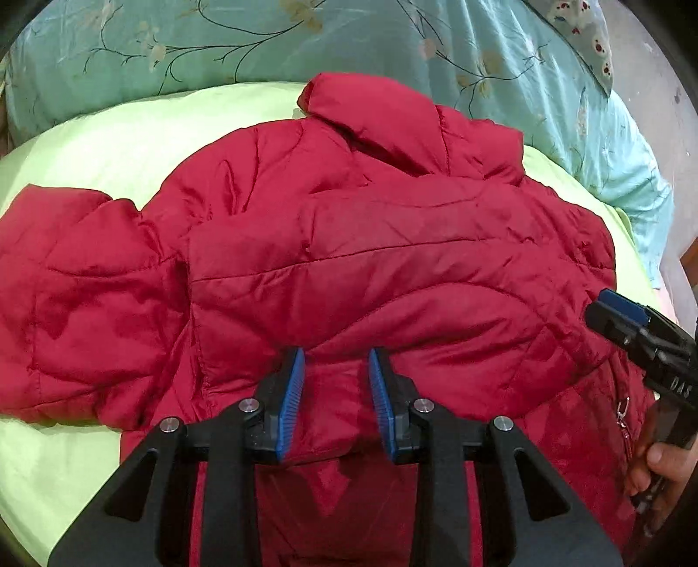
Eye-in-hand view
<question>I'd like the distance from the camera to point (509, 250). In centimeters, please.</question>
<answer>12.9 cm from the camera.</answer>
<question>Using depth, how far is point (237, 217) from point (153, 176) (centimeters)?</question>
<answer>14.1 cm or so.</answer>
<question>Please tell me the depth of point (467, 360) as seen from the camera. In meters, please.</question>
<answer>Approximately 0.111 m.</answer>
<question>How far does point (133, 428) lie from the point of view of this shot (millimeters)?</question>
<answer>Close to 90 mm.</answer>
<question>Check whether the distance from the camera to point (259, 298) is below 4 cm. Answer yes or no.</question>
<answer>no</answer>
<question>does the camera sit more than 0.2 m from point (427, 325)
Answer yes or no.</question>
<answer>no</answer>
